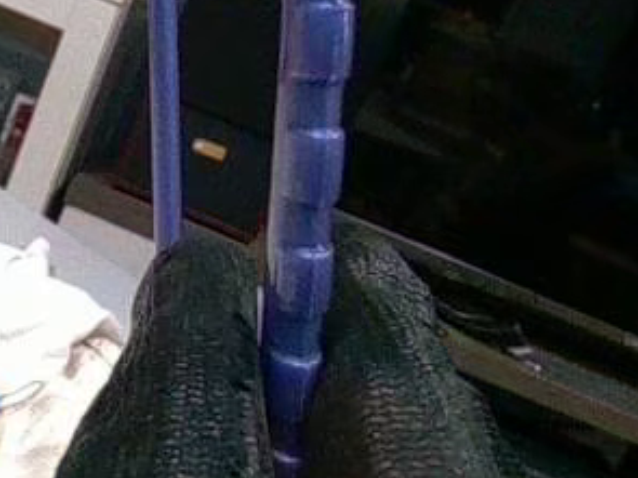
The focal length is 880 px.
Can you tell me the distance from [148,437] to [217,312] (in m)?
0.016

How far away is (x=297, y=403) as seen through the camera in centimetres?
7.9

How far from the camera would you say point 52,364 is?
16.63 inches

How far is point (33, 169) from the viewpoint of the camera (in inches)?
50.53

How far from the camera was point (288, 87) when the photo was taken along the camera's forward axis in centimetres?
7.3

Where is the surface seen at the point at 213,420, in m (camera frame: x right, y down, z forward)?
(-0.008, 0.013, 0.065)

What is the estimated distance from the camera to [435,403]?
68 millimetres

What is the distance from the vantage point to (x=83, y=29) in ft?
4.022

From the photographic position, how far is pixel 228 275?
8.3 cm

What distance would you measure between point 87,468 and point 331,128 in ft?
0.109

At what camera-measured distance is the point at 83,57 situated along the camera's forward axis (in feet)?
4.061

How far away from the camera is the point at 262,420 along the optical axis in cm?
6.9

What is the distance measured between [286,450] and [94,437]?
0.063 ft

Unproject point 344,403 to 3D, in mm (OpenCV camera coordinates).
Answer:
(2, 13, 70)

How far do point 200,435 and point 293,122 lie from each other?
2.7 centimetres

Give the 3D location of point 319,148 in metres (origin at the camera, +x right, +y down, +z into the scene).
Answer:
(0.000, -0.008, 0.073)
